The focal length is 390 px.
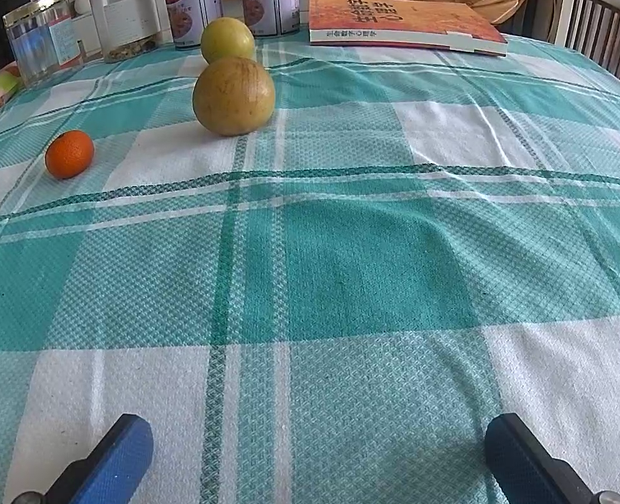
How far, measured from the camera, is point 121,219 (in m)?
0.186

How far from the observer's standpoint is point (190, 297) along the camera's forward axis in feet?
0.483

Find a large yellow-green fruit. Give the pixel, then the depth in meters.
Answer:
[233, 95], 0.207 meters

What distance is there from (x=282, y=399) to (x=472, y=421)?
0.061 meters

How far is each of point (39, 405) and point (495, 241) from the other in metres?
0.199

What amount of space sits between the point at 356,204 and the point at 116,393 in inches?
5.04

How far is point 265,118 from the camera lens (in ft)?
0.740

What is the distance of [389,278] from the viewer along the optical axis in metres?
0.148

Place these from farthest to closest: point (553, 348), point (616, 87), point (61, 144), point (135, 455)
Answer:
1. point (616, 87)
2. point (61, 144)
3. point (553, 348)
4. point (135, 455)

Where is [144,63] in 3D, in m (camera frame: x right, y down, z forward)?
(-0.187, -0.221, 0.386)

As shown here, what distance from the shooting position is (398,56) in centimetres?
33.2

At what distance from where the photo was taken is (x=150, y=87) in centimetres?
31.9

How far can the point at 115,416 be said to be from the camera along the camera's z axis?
11.3 cm

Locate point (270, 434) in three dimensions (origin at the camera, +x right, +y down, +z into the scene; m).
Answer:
(-0.012, 0.055, 0.109)

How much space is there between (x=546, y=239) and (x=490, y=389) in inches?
3.46

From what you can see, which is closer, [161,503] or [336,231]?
[161,503]

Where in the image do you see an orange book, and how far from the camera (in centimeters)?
(400, 21), 35.5 centimeters

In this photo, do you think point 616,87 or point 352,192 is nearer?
point 352,192

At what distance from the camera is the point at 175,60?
14.67 inches
